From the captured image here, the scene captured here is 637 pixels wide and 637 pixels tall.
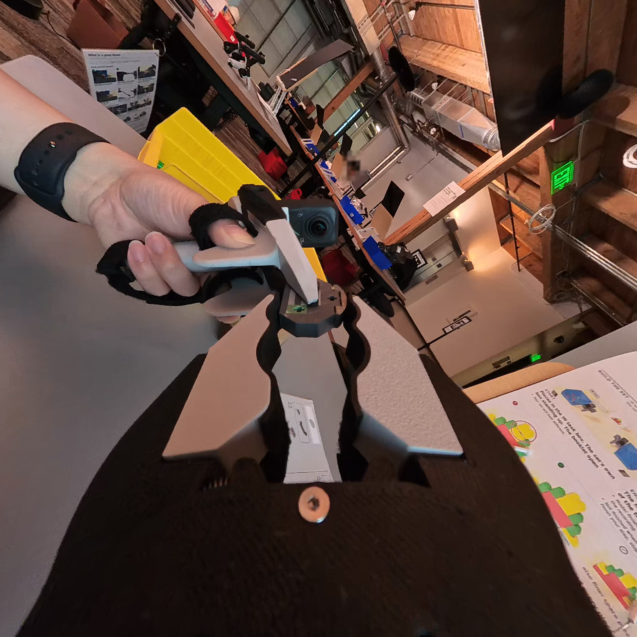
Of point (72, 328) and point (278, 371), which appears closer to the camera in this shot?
point (72, 328)

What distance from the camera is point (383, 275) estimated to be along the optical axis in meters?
2.407

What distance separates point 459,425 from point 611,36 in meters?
4.207

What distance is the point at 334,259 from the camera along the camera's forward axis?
140.69 inches

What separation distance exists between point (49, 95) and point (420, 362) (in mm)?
548

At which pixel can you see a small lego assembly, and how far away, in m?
(312, 315), 0.124 m

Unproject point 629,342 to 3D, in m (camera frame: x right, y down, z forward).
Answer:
(3.835, 0.293, 3.298)

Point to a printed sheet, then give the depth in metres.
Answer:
(568, 465), 0.348 metres

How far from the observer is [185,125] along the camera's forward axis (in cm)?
42.7

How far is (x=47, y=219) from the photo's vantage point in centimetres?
24.7

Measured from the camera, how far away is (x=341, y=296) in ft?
0.458

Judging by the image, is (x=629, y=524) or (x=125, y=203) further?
(x=629, y=524)

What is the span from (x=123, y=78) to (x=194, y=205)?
4.577 ft

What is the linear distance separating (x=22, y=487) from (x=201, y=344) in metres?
0.175

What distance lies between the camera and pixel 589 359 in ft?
11.284

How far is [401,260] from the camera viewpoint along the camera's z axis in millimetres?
2332

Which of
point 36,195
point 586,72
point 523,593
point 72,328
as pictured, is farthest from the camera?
point 586,72

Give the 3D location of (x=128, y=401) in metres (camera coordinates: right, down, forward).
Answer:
(-0.153, 0.067, 0.215)

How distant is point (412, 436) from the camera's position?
0.217 ft
